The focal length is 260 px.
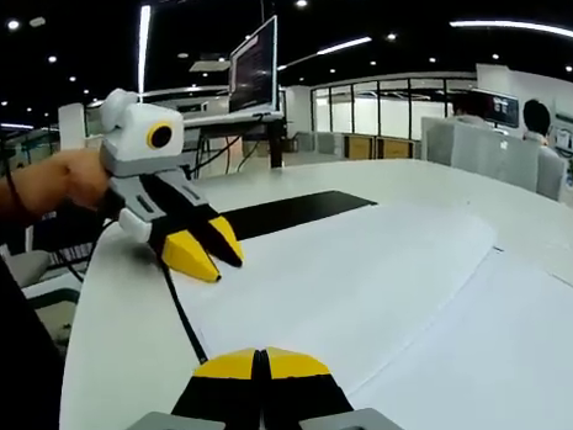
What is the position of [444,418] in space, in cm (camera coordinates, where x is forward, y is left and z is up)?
(7.4, -7.6, -8.8)

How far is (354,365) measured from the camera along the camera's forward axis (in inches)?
4.48

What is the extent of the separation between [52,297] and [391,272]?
1.540 feet

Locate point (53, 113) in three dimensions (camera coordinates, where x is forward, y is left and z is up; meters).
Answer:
(3.865, 5.276, 2.573)

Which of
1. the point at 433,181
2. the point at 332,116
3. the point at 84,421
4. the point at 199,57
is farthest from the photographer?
the point at 332,116

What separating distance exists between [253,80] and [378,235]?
52.9cm

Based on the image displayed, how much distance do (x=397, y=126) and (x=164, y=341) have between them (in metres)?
6.06

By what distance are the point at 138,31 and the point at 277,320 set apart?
4.08m

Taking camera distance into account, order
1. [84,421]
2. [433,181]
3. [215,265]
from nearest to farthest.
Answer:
[84,421], [215,265], [433,181]

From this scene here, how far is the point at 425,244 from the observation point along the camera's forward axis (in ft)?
0.80

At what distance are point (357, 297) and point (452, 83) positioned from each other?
6127 mm

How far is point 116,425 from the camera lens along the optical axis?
7.0 centimetres

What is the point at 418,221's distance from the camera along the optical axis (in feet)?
1.03

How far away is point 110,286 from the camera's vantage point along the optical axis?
0.600 feet

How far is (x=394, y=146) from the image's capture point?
508.2 centimetres

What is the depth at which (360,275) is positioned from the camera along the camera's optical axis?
0.20 meters

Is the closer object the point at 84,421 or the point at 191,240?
the point at 84,421

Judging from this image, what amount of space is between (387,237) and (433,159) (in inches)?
45.67

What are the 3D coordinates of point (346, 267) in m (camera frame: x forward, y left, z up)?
(0.209, -0.051, -0.043)

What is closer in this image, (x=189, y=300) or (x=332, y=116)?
(x=189, y=300)

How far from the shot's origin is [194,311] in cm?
15.6

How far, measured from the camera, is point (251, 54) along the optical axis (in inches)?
23.44

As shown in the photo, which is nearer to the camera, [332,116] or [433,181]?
[433,181]
